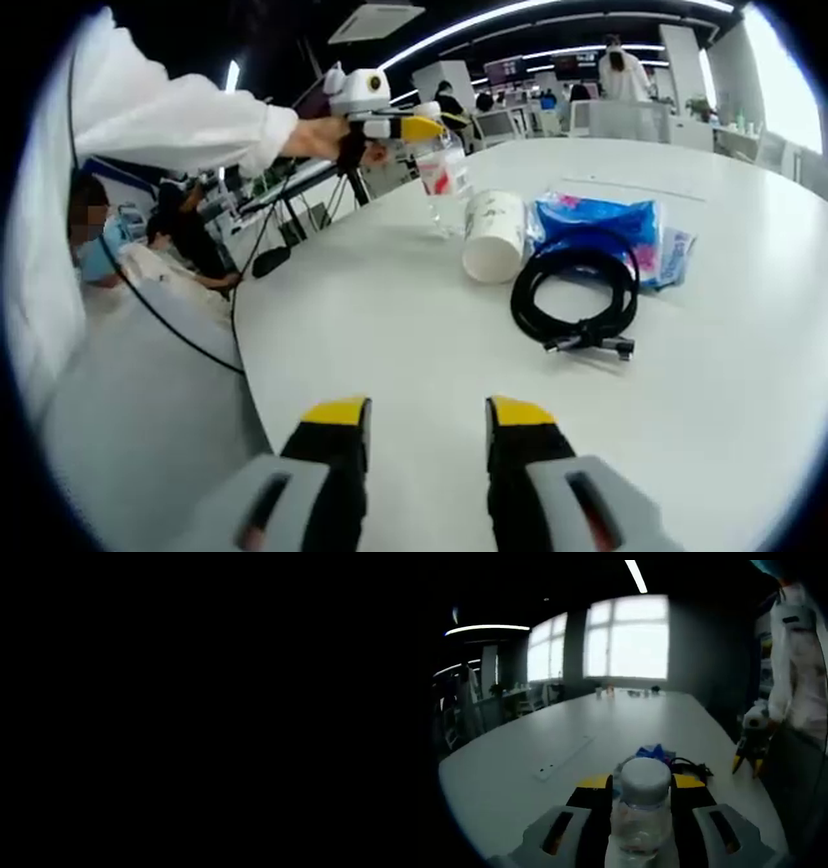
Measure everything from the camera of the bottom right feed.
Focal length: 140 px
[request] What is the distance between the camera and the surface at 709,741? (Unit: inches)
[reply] 19.3 in
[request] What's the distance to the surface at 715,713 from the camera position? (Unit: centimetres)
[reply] 212.8 cm
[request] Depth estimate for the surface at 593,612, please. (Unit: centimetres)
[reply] 219.1 cm
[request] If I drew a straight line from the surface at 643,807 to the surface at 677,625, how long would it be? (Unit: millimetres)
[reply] 2605 mm
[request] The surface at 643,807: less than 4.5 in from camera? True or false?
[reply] true
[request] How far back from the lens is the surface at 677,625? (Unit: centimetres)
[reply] 191.8 cm
